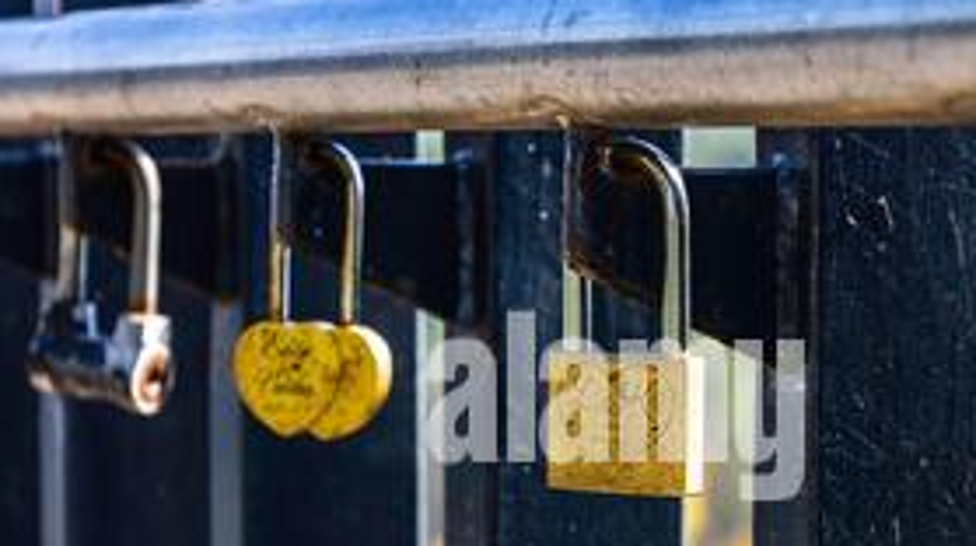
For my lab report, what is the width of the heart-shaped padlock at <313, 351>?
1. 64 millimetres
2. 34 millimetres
2
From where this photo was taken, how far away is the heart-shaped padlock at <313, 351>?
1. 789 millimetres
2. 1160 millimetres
2
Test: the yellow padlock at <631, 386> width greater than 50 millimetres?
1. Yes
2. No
2
